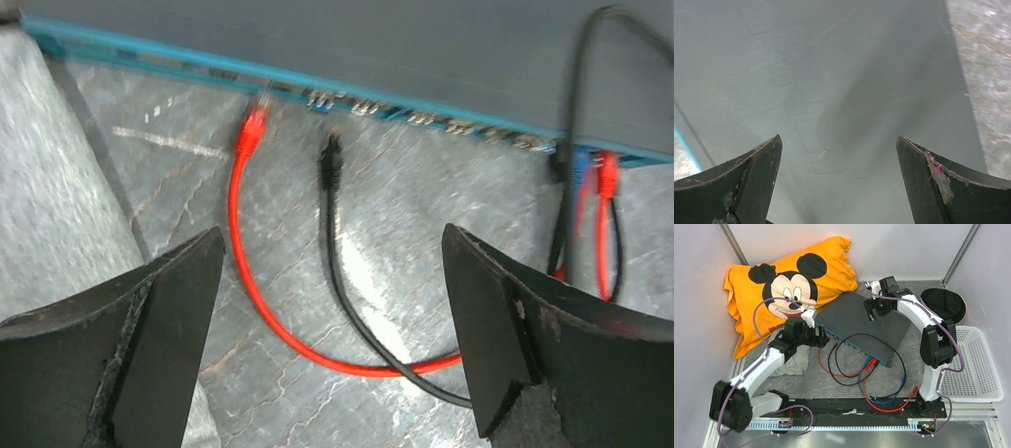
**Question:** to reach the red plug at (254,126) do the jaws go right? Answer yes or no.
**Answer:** no

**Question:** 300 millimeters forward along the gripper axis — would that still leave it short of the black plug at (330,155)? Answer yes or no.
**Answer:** no

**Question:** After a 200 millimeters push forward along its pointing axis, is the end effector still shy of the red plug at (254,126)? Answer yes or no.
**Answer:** no

